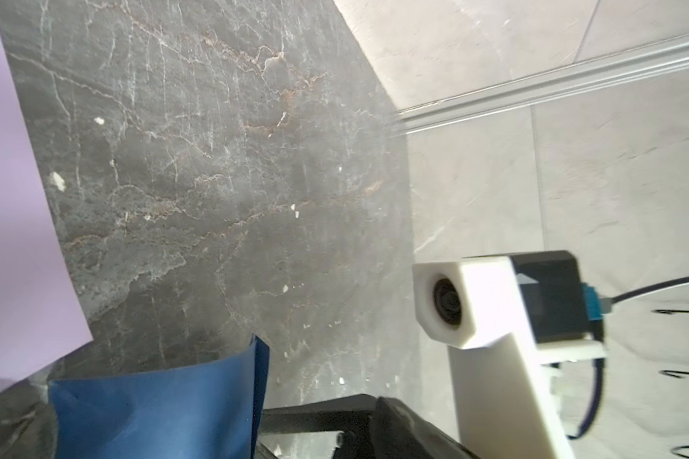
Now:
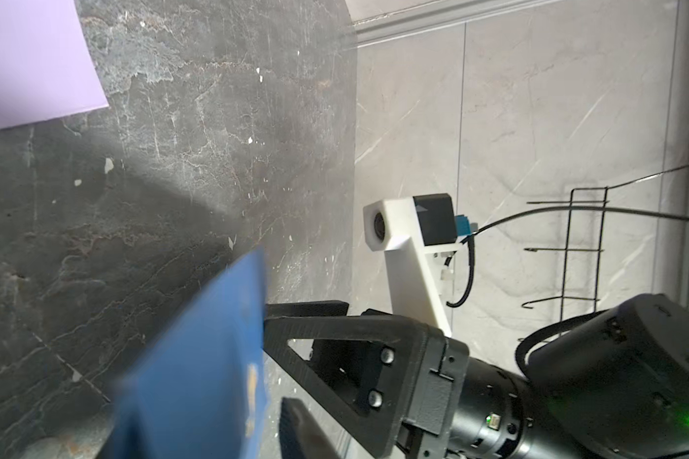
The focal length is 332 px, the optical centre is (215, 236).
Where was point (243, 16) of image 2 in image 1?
[274, 159]
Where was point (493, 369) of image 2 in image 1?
moved
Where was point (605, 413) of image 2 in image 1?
moved
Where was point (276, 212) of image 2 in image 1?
[321, 358]
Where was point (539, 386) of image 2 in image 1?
moved
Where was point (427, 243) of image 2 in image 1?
moved
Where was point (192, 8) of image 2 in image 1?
[212, 175]
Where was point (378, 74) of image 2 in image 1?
[433, 160]
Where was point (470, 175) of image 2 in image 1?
hidden
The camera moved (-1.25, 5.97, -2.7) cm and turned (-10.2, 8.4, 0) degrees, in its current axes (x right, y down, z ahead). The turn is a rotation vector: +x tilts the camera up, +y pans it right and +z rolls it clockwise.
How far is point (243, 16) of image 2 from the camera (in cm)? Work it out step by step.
Same point in image 1: (274, 159)
Lens distortion: small, but non-square pixels can throw off triangulation
Depth ~ 23.1 cm
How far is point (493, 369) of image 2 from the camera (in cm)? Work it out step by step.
Same point in image 1: it moved, so can't triangulate
Depth ~ 19.4 cm
